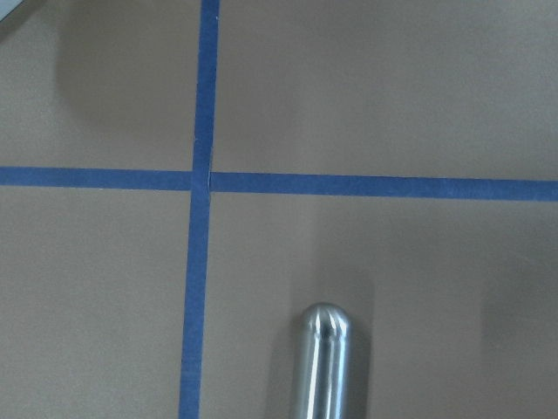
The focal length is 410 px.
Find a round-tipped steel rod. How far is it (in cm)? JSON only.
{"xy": [325, 361], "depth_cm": 17.4}
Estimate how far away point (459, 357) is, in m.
0.186
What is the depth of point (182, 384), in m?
0.194
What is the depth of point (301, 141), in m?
0.199
